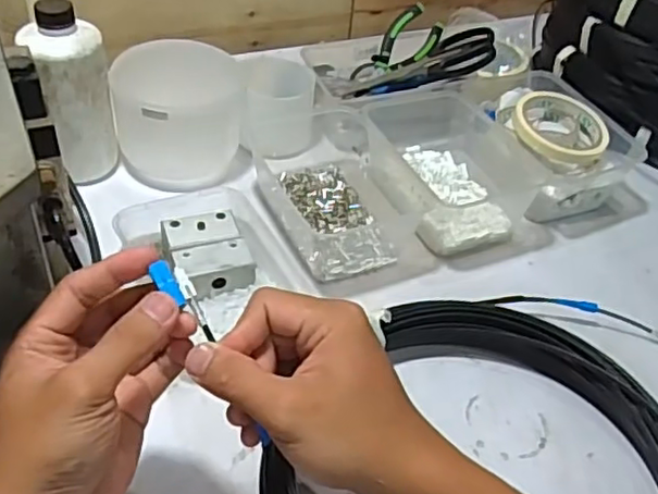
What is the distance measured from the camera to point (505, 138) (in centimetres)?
68.9

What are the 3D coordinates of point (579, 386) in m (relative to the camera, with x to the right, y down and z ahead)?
(0.186, 0.104, 0.507)

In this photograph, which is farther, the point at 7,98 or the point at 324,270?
the point at 324,270

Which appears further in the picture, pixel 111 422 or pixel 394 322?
pixel 394 322

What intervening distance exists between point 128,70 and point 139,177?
4.08 inches

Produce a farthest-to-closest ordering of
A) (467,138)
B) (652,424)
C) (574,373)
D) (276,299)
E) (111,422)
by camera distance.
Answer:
(467,138)
(574,373)
(652,424)
(276,299)
(111,422)

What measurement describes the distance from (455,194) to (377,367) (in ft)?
1.184

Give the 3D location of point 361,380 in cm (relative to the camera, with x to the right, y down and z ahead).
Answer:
(1.6, 6.4, 33.0)

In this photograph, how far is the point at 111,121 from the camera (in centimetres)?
64.2

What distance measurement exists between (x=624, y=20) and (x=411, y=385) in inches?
18.03

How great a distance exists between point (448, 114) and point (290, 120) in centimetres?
16.7

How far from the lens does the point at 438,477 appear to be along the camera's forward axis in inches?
12.64

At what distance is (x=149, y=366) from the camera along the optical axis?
1.217ft

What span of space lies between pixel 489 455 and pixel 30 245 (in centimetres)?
33.3

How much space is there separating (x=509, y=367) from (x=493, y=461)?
89 mm

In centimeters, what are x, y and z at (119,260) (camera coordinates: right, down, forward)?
(-10.5, 0.7, 34.2)

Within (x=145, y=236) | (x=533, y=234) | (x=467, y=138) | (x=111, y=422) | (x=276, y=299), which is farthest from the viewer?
(x=467, y=138)

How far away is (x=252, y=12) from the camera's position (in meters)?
0.987

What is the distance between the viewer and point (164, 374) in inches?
14.71

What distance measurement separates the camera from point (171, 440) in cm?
46.5

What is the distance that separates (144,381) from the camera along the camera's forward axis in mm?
367

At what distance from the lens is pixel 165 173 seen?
0.667 metres
